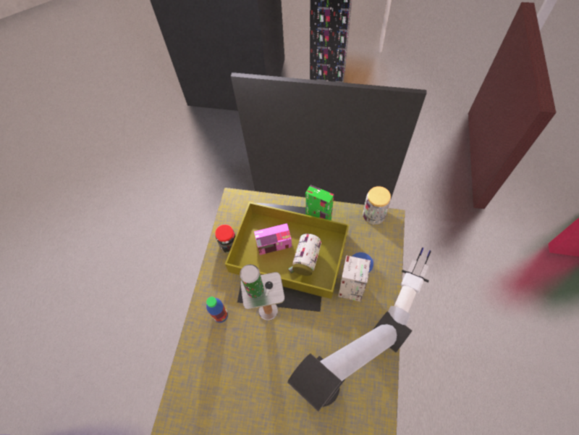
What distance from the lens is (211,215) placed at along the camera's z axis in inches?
90.75

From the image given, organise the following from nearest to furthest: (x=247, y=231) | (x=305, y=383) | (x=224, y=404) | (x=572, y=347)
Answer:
(x=305, y=383)
(x=224, y=404)
(x=247, y=231)
(x=572, y=347)

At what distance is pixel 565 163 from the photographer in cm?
238.1

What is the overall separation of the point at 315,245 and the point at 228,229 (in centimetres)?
31.3

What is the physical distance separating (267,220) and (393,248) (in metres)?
0.48

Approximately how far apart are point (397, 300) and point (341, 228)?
34.2cm

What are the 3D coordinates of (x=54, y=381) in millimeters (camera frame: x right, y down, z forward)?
(-1106, 772, 1893)

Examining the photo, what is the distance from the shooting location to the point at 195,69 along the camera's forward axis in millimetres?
2447

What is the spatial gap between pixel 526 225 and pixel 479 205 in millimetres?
267

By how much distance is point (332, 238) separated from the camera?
149.6 cm

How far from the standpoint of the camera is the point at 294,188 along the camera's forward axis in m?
2.17

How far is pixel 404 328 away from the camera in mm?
1193

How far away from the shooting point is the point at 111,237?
2262 mm

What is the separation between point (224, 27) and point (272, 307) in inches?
61.59

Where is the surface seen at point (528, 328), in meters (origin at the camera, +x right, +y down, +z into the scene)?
(1.144, 0.532, 1.923)

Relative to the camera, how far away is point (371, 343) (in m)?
1.08

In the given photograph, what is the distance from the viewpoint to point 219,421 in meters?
1.21

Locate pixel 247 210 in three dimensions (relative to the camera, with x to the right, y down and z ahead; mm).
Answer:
(-155, -26, 1496)

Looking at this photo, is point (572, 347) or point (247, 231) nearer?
point (247, 231)

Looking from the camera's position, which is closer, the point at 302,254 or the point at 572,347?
the point at 302,254

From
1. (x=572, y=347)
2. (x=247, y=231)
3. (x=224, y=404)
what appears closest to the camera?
(x=224, y=404)

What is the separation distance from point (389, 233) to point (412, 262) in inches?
8.61

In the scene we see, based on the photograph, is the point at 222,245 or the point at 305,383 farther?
the point at 222,245
